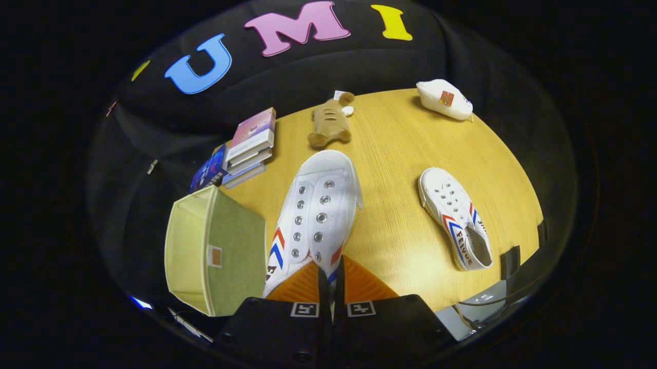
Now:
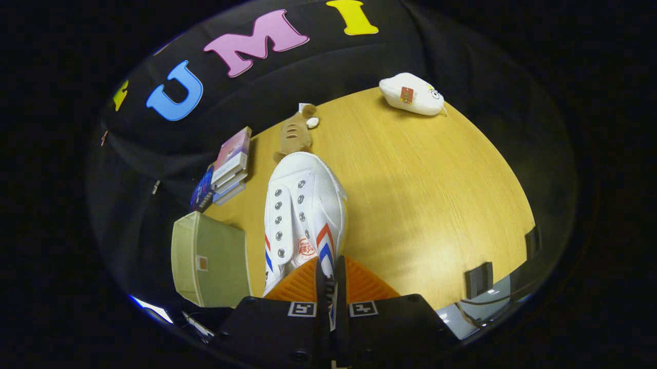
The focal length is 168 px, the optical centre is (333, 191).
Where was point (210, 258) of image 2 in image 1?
[225, 248]
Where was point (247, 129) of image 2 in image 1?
[272, 110]
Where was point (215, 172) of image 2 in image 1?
[232, 149]
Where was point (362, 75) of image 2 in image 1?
[392, 76]
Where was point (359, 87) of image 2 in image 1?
[393, 86]
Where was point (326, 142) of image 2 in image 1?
[363, 130]
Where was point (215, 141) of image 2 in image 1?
[232, 119]
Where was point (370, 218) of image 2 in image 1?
[420, 205]
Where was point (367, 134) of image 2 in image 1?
[405, 128]
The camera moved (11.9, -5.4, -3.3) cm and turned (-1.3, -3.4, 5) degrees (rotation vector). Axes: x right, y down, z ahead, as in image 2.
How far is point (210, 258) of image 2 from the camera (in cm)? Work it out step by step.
Match in image 1: (225, 248)
Lens distortion: too large to triangulate
Estimated depth ~ 27.4 cm
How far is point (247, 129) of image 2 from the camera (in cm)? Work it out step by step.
Match in image 1: (272, 110)
Lens distortion: too large to triangulate
Estimated depth ~ 57.5 cm
